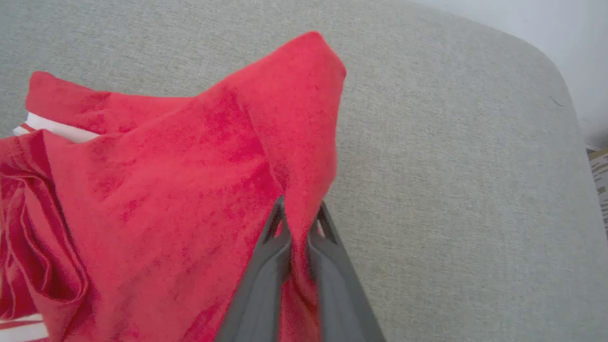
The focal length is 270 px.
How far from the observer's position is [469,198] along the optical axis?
23.1 cm

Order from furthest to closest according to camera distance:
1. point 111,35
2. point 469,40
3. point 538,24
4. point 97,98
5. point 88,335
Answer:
point 538,24
point 469,40
point 111,35
point 97,98
point 88,335

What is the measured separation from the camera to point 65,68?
0.192m

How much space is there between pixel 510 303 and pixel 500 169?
0.383 ft

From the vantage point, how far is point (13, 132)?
0.527 ft

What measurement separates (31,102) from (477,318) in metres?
0.351

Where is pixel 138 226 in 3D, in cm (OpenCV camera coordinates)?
(-8.7, 2.9, 13.8)

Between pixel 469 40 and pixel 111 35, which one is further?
pixel 469 40

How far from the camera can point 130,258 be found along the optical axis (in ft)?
0.443

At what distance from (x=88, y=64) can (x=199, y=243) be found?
0.176 meters

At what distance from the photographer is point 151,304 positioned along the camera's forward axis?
0.446 ft

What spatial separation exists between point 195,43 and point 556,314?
0.383 meters

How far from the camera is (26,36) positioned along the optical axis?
196 millimetres

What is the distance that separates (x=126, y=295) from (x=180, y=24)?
215mm

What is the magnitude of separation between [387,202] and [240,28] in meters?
0.201

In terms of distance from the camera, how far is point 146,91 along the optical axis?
19.9cm

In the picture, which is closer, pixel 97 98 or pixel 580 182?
pixel 97 98

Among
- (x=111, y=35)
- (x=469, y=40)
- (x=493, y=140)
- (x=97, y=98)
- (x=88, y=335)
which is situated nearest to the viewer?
(x=88, y=335)

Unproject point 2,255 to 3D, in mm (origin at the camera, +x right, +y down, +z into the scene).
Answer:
(-164, 46, 134)

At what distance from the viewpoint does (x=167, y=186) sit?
142mm

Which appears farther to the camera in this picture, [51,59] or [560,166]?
[560,166]

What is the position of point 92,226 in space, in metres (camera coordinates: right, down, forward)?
(-0.113, 0.030, 0.138)

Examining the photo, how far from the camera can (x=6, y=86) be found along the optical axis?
17.9cm
